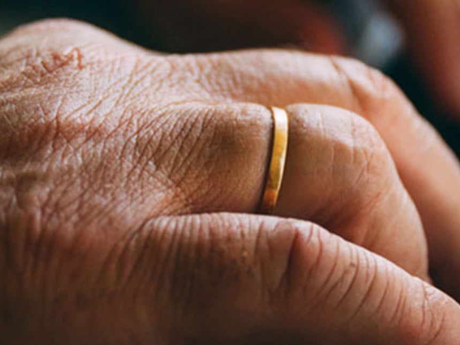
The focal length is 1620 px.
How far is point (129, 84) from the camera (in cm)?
29.6
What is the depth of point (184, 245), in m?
0.267
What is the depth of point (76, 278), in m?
0.264
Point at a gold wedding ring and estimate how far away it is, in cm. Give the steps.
Position in the image: (275, 160)
Opposite edges: (268, 213), (282, 108)
Apparent size = sqrt((282 - 268)^2 + (213 - 108)^2) = 106 px
True size ≈ 1.8 cm
Distance from the camera = focal length * true size / apparent size = 1620 * 1.8 / 106 = 27.5 cm
